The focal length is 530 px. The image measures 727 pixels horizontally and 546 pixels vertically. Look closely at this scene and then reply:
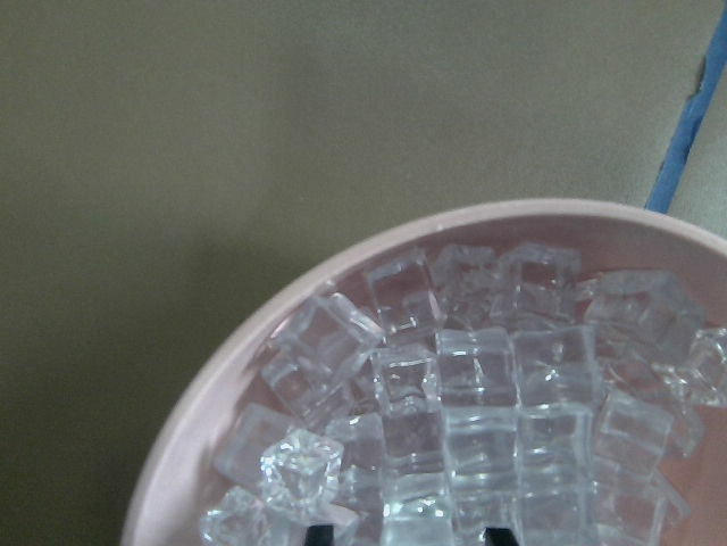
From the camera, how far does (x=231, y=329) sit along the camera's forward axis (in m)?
0.215

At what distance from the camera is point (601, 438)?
0.173 meters

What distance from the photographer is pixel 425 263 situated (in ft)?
0.549

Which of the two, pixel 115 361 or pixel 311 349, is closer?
pixel 311 349

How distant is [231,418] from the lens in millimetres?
173

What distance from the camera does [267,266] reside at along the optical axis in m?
0.213

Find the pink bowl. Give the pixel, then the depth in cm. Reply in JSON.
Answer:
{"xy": [535, 221], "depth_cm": 12.9}

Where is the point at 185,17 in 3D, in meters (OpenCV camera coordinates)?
(-0.067, -0.095, 0.198)

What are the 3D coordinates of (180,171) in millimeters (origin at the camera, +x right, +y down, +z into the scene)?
(-72, -39, 205)

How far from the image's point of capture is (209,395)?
124 mm

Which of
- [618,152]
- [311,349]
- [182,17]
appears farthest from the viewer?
[618,152]

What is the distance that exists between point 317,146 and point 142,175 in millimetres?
69

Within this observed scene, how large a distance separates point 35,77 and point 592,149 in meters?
0.221

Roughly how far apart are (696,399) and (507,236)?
0.084 metres

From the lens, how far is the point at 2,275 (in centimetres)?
20.3

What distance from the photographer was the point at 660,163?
225 millimetres

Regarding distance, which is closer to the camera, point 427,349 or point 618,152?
point 427,349

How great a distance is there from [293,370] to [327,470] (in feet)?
0.105
